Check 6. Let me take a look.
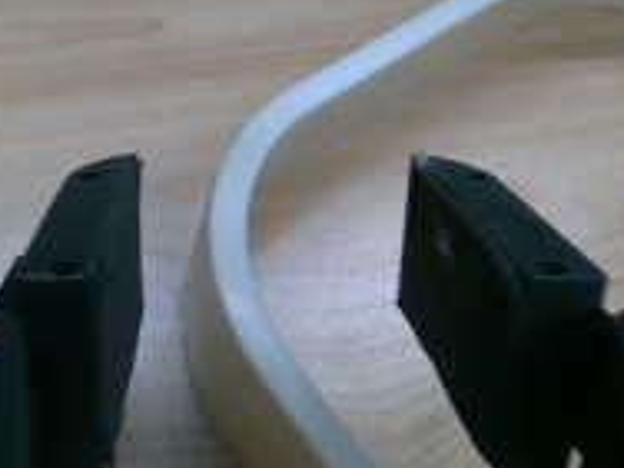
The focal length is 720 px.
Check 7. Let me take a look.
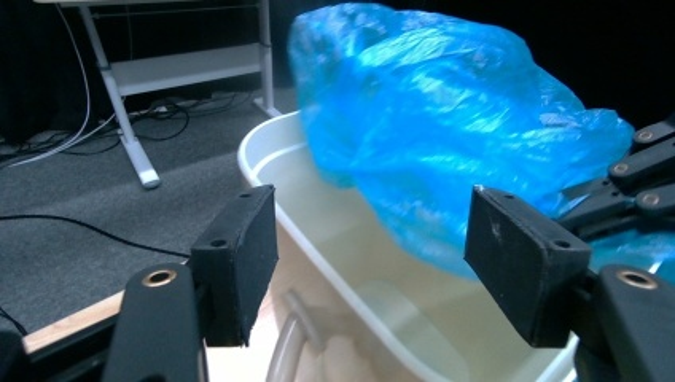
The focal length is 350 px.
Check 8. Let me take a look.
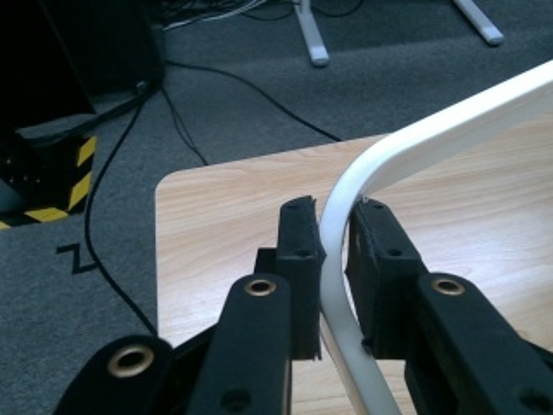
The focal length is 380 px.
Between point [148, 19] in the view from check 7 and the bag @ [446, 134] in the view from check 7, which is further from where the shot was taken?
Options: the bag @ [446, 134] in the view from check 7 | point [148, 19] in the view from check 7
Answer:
point [148, 19] in the view from check 7
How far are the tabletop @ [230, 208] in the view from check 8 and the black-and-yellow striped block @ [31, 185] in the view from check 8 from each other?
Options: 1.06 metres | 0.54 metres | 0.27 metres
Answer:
1.06 metres
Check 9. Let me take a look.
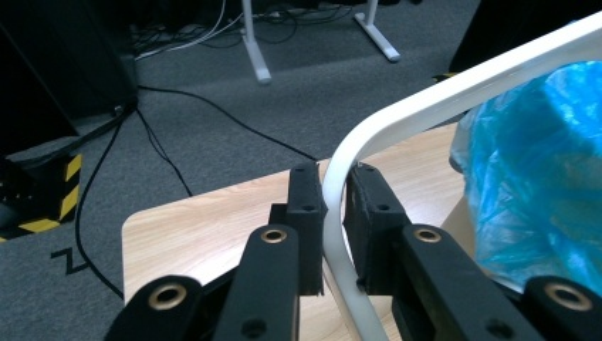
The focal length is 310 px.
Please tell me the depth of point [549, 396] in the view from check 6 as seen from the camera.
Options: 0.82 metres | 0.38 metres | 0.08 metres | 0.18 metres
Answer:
0.08 metres
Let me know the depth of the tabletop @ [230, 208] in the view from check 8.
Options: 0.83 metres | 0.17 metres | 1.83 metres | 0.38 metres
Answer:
0.38 metres
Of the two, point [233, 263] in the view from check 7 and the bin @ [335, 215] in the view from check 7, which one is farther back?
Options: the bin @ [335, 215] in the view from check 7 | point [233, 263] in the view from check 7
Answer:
the bin @ [335, 215] in the view from check 7
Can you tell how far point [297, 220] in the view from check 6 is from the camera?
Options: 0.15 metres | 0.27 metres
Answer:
0.15 metres
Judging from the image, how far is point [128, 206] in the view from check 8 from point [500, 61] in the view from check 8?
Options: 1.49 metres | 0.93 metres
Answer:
1.49 metres
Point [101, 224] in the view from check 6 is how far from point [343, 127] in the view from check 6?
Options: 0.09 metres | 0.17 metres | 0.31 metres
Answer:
0.09 metres
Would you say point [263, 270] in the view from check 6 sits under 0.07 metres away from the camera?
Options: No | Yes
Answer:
No
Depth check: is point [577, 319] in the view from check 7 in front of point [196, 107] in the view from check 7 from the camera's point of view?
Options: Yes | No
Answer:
Yes
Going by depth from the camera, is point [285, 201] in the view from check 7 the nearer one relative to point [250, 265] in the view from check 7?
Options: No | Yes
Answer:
No
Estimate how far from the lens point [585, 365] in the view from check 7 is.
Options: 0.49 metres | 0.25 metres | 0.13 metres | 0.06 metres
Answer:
0.06 metres
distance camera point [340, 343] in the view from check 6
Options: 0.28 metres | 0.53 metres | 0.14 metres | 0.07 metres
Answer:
0.14 metres
